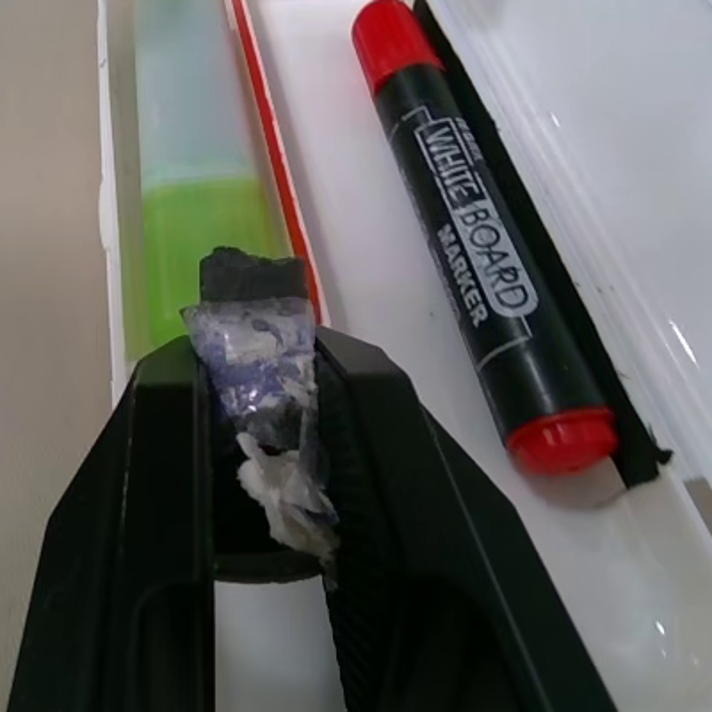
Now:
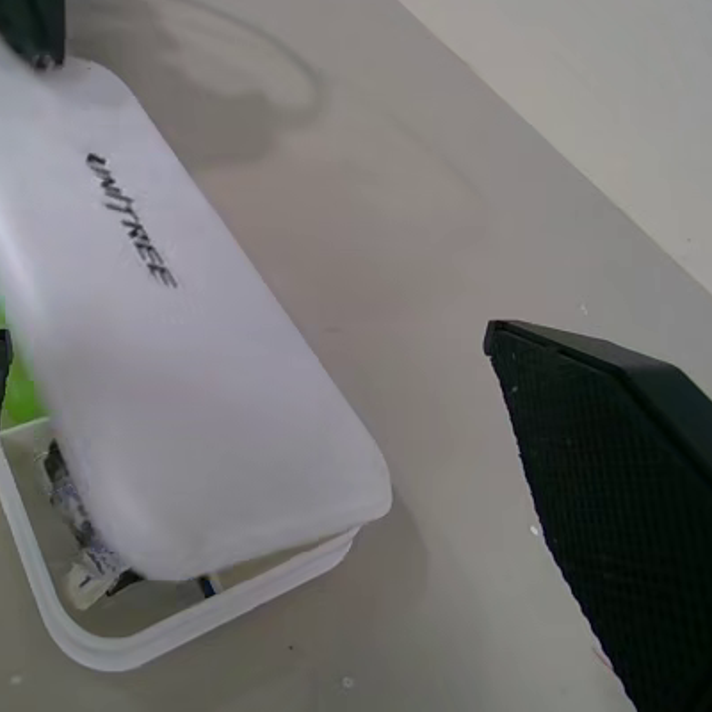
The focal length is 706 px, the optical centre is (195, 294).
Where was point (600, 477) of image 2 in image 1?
on the gripper
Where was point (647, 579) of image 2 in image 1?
on the gripper
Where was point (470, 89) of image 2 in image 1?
out of view
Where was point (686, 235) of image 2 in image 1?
out of view
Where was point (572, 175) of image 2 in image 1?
out of view
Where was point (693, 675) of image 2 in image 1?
on the gripper
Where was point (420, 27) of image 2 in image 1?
out of view
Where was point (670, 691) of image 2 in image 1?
on the gripper
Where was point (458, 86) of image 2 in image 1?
out of view
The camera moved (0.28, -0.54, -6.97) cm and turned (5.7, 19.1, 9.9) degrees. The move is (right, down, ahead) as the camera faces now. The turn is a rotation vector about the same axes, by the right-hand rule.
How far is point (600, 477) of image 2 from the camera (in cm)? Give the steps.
In image 1: it moves with the camera, so can't triangulate
Depth by eye ≈ 7.5 cm
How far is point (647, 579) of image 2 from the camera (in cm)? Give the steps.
In image 1: it moves with the camera, so can't triangulate
Depth by eye ≈ 6.7 cm
